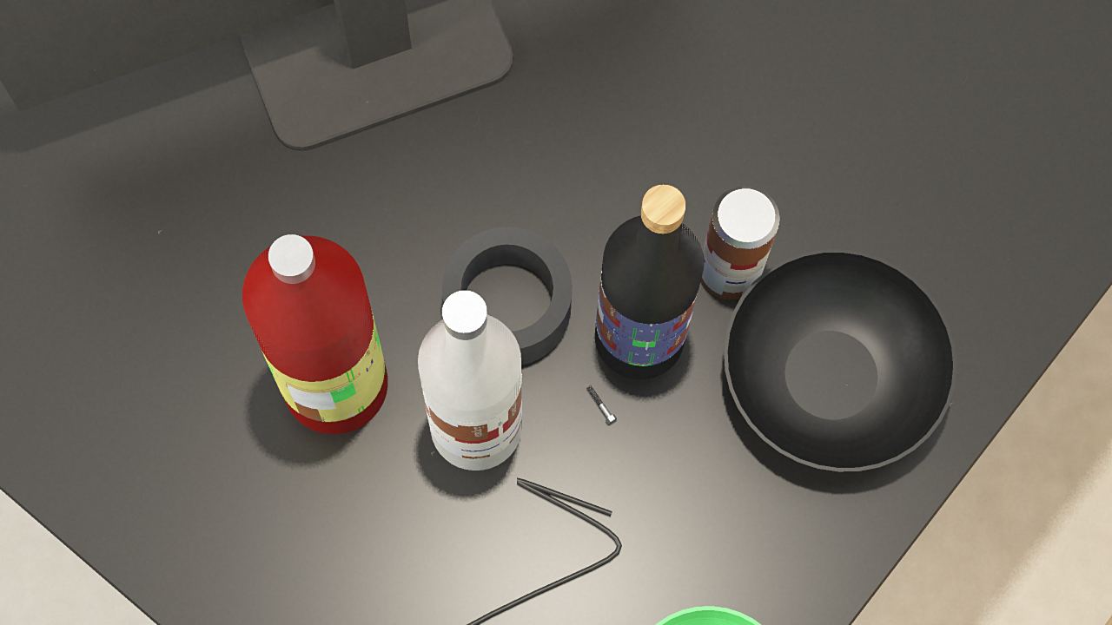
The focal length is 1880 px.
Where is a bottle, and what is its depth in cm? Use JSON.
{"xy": [648, 287], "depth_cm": 138.2}
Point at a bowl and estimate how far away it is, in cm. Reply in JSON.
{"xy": [840, 360], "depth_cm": 157.9}
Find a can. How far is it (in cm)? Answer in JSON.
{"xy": [738, 240], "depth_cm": 147.2}
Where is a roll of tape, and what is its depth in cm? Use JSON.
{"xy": [526, 256], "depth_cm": 157.7}
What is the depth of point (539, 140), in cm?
164.2
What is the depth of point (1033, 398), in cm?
252.6
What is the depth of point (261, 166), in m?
1.63
